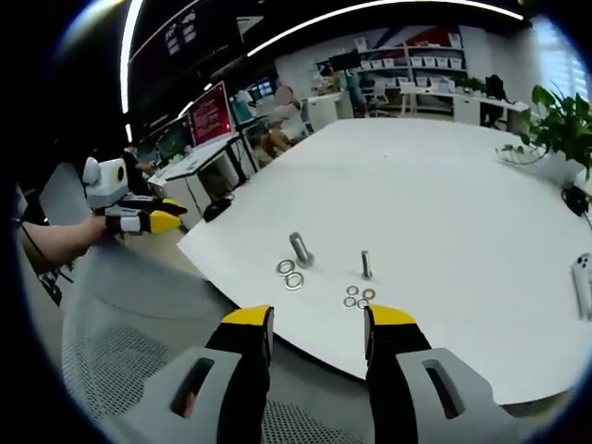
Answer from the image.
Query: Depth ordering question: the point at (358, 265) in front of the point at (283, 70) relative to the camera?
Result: yes
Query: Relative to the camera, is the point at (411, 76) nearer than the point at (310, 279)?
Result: no
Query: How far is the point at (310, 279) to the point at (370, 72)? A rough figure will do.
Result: ~5.7 meters
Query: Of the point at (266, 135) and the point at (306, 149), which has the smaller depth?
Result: the point at (306, 149)
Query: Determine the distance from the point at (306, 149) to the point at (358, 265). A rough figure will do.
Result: ~0.7 meters
